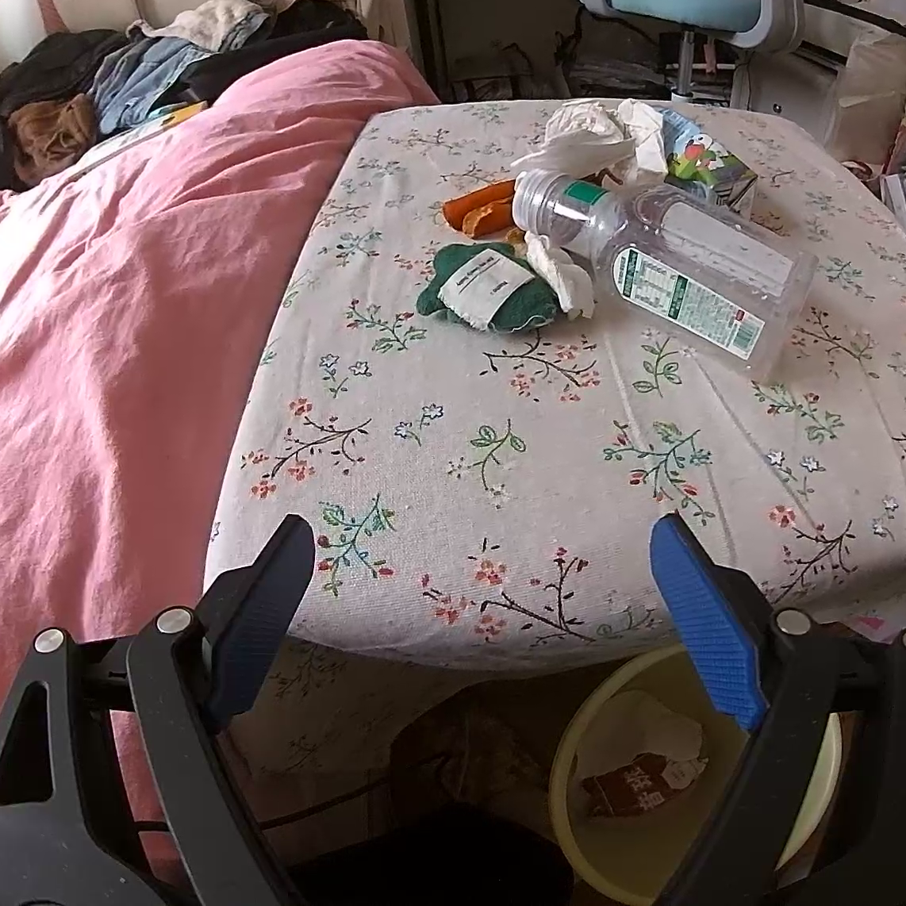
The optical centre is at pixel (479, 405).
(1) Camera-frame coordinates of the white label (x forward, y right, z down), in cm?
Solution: 22.7, 0.4, -4.8
